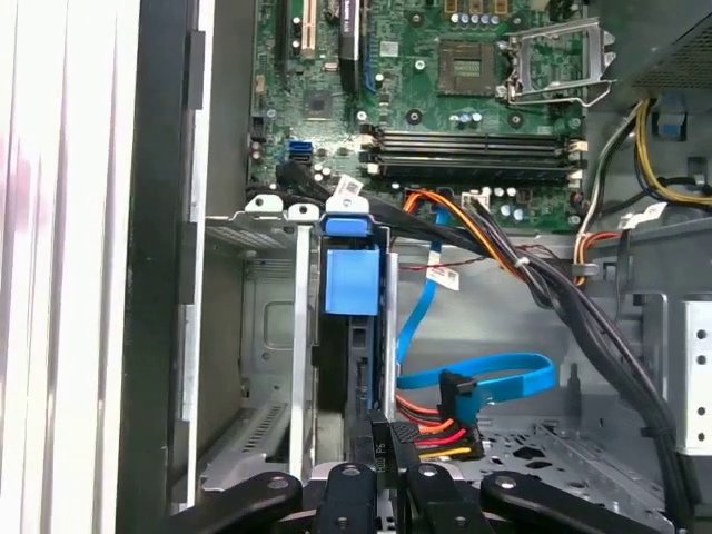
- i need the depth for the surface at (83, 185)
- 34.3 cm.
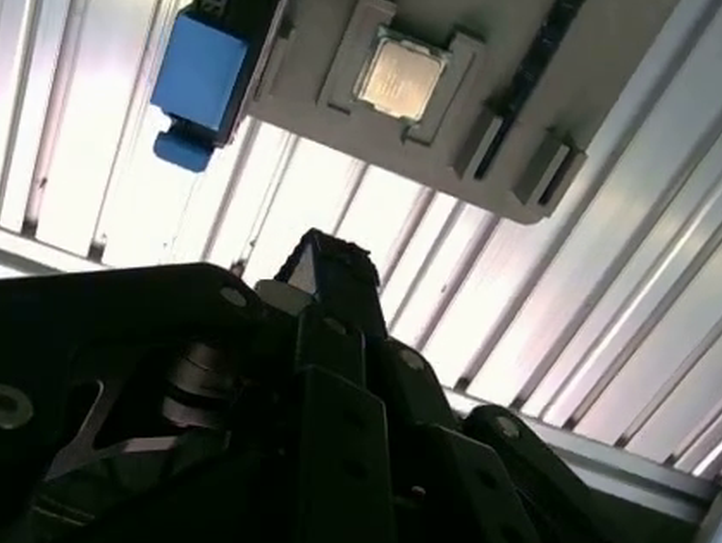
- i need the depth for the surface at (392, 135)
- 35.4 cm.
